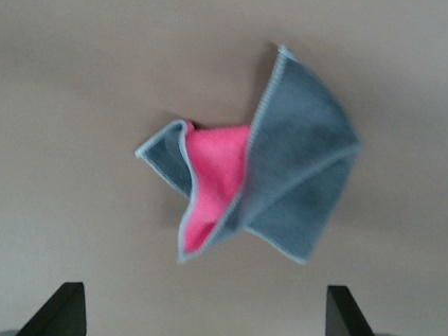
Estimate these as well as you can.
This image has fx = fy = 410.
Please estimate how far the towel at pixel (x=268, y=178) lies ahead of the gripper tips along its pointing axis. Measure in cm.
21.2
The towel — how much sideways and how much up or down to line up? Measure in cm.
4.2 right, 0.3 up
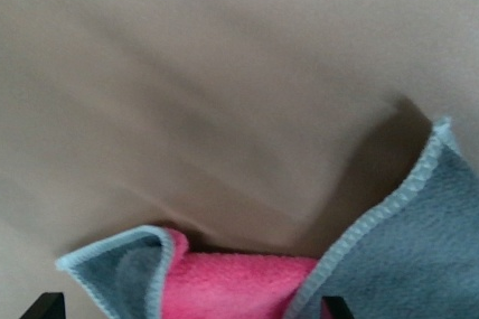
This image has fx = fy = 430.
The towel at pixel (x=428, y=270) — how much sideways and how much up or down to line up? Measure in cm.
8.9 right, 1.1 up
